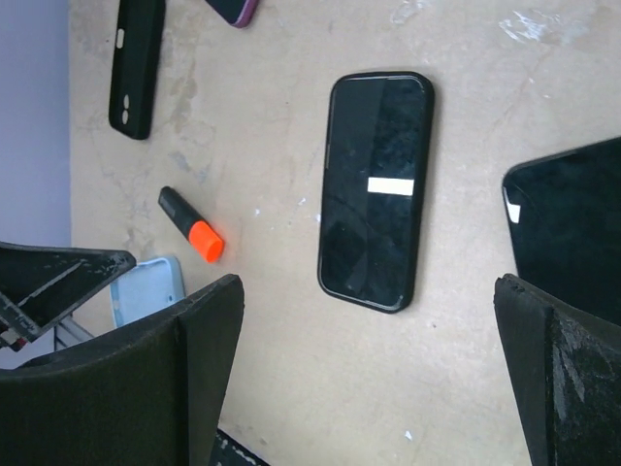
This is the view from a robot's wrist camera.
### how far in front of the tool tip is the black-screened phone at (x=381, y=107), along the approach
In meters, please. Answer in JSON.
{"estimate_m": 0.148}

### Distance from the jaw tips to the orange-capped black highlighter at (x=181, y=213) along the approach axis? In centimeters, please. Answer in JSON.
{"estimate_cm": 18.8}

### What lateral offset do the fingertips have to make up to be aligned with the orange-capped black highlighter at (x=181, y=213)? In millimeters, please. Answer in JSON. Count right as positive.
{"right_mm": -181}

